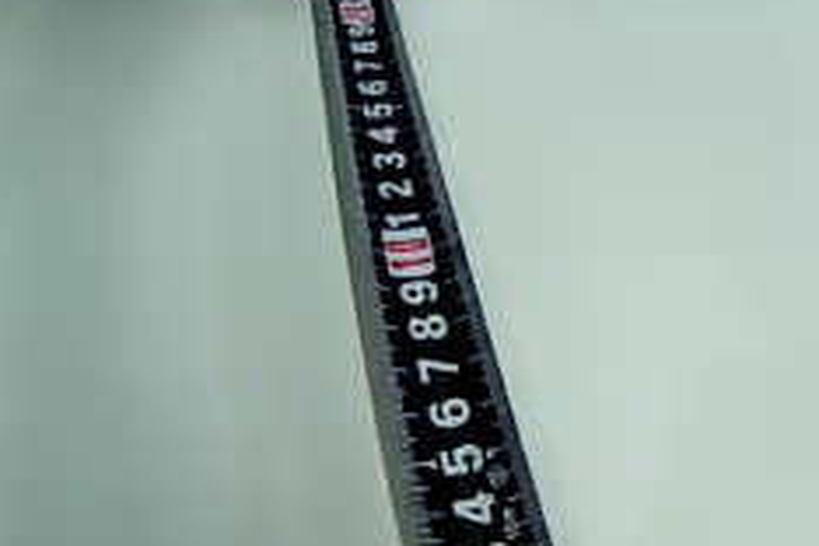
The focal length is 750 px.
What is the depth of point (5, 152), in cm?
21.3
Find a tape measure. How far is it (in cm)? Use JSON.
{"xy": [474, 530], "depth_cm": 13.4}
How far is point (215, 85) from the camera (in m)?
0.22
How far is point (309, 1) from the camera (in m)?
0.24
